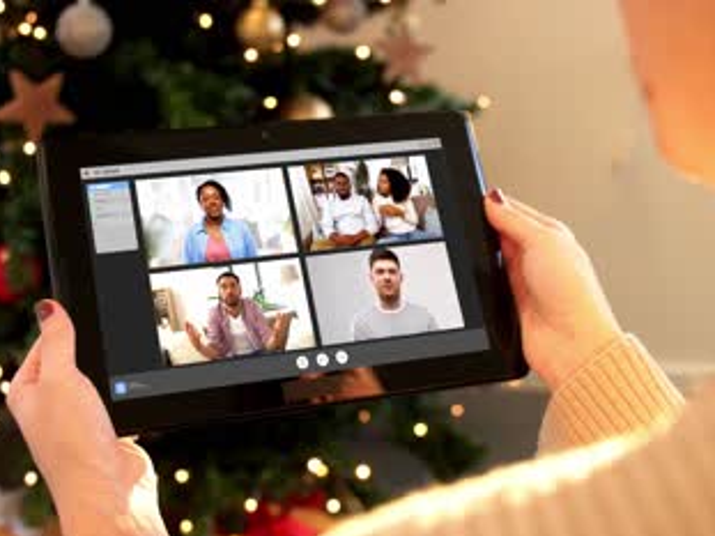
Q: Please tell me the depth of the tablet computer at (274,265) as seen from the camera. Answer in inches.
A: 37.7
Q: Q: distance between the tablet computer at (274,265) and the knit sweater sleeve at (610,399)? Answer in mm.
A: 220
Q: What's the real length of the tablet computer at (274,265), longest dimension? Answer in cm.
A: 26.7
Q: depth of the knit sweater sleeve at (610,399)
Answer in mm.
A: 883
